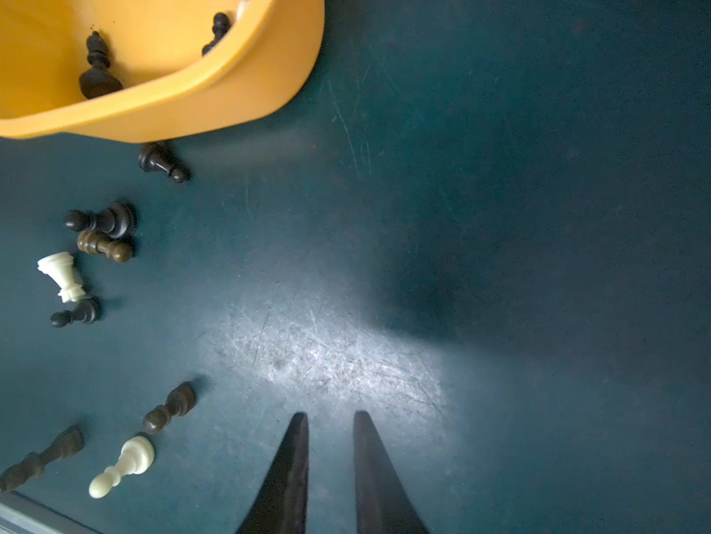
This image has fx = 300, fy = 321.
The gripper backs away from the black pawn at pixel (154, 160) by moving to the right.
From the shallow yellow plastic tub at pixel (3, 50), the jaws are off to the right as seen in the photo.
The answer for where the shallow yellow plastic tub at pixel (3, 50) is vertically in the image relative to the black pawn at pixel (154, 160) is up.
